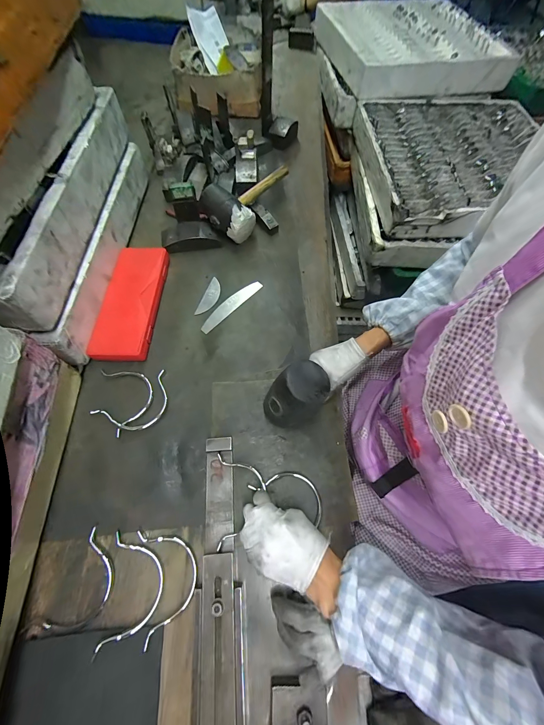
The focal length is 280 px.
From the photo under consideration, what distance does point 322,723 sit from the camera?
310 millimetres

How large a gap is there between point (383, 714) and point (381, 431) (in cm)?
39.8

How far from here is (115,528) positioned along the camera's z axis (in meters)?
0.399

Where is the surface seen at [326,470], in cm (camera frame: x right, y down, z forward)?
(8.6, 17.1, 44.2)

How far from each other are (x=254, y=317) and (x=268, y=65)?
0.690 meters

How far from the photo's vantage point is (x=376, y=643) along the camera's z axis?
272 millimetres

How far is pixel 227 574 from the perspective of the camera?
359mm

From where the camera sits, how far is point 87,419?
461 millimetres

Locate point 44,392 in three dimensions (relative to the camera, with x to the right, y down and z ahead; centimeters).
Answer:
(-29.9, 3.9, 36.7)

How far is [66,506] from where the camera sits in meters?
0.416

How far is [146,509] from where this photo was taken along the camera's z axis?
1.337 ft

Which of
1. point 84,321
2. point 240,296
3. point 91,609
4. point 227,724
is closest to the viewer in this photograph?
point 227,724

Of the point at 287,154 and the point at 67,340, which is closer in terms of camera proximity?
the point at 67,340

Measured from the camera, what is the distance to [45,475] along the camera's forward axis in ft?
1.426

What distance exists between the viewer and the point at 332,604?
305mm

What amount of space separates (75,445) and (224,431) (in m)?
0.241

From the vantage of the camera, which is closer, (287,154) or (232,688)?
(232,688)

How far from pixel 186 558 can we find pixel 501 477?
1.266 ft

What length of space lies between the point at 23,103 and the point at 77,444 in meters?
0.465

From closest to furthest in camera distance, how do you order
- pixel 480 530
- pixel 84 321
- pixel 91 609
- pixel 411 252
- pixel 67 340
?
1. pixel 480 530
2. pixel 91 609
3. pixel 67 340
4. pixel 84 321
5. pixel 411 252

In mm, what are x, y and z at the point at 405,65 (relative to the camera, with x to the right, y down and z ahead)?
(442, -984, 926)

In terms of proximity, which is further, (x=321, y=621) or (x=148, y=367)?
(x=148, y=367)

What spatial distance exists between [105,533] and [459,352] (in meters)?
0.494
